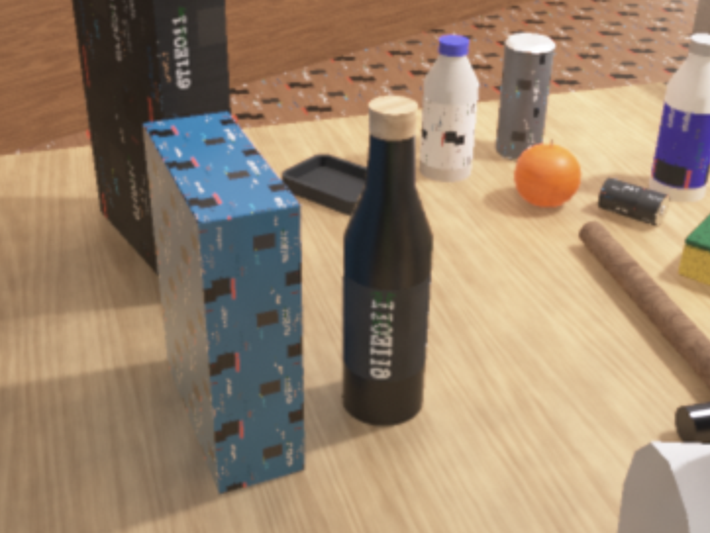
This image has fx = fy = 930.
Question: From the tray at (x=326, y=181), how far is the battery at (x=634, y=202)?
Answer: 31.5 centimetres

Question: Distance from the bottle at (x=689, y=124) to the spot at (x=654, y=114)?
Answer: 25.6 centimetres

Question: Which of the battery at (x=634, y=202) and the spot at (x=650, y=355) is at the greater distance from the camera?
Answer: The battery at (x=634, y=202)

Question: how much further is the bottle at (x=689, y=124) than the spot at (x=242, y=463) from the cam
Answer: 32.0 centimetres

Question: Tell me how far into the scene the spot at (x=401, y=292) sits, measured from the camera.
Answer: 60.5 centimetres

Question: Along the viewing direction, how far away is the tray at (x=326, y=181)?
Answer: 98.5 centimetres

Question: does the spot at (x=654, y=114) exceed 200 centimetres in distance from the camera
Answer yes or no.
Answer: No

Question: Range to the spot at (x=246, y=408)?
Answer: 57.7 centimetres

